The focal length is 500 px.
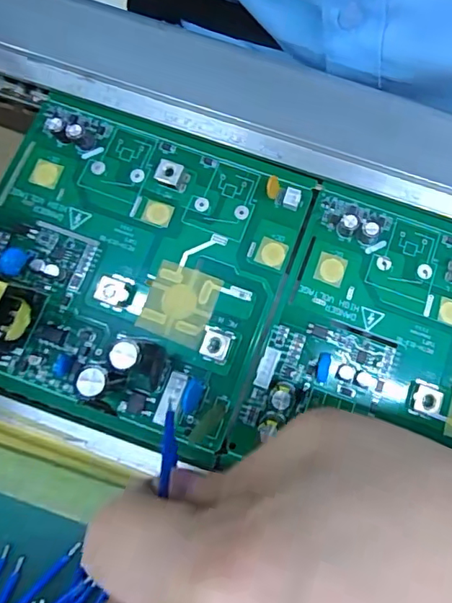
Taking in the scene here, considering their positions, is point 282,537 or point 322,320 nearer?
point 282,537

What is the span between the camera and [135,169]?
0.227m

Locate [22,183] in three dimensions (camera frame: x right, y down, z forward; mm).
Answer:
(-88, -54, 232)

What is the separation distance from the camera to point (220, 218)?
0.720 ft

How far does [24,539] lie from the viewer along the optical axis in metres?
0.206

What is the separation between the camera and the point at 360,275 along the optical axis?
209 mm

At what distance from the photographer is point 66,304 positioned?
0.223 meters

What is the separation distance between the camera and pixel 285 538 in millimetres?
105

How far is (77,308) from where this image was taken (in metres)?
0.222

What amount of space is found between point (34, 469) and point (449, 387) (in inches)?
6.20

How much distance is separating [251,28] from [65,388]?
326 millimetres

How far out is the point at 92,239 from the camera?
0.225m

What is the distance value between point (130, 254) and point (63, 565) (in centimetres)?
11.1

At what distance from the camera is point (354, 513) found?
0.108 m

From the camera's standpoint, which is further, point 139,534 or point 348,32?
point 348,32

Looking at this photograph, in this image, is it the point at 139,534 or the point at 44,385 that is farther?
the point at 44,385

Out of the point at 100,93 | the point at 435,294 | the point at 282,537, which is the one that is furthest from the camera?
the point at 100,93

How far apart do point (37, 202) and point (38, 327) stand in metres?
0.054

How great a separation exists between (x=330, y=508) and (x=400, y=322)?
0.113 metres

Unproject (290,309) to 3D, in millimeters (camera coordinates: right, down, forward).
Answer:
(28, 2, 212)

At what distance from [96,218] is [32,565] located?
127 millimetres

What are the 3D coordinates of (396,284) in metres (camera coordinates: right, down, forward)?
(0.073, -0.008, 0.206)

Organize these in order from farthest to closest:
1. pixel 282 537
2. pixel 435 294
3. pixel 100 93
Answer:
pixel 100 93 → pixel 435 294 → pixel 282 537
